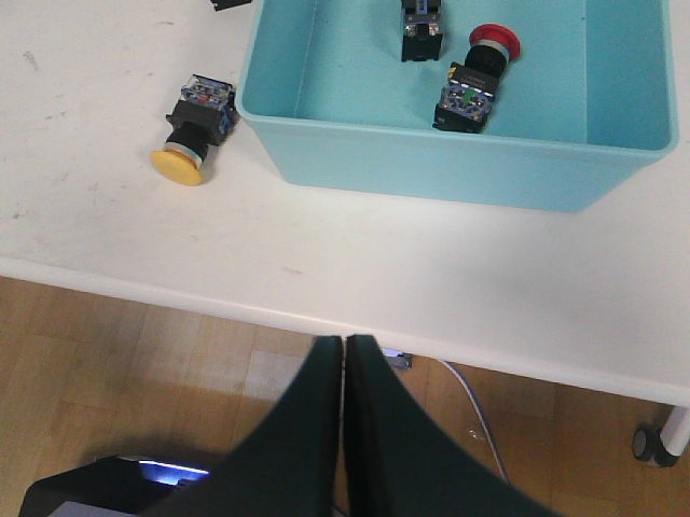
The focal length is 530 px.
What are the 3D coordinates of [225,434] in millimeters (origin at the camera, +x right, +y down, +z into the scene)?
(-230, 375, 1060)

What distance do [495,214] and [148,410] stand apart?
0.94 m

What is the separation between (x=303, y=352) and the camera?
110.5 centimetres

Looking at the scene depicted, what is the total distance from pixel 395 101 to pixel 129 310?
92.5 centimetres

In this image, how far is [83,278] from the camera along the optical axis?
376 mm

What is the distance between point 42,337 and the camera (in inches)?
44.74

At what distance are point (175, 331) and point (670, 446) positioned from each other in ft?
3.27

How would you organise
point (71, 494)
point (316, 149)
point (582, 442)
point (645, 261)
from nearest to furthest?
point (316, 149)
point (645, 261)
point (71, 494)
point (582, 442)

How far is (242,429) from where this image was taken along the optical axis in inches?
41.76

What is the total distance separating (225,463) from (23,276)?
1.252ft

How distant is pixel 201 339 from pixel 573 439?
0.78 meters

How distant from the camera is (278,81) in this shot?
0.36 metres

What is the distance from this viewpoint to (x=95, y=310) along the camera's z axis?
1.15 metres

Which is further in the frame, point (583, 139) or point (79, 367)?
point (79, 367)

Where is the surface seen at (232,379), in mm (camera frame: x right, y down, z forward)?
(-225, 275, 1093)

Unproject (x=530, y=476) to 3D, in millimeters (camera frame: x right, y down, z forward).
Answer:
(371, 453, 1050)

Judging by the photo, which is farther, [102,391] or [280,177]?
[102,391]

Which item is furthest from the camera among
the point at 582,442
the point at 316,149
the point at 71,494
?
the point at 582,442

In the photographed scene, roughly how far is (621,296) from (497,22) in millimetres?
230

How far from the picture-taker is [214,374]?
1099 millimetres

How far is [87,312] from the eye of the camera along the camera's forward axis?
115.0cm

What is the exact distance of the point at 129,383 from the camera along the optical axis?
3.603ft

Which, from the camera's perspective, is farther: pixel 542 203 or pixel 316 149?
pixel 542 203
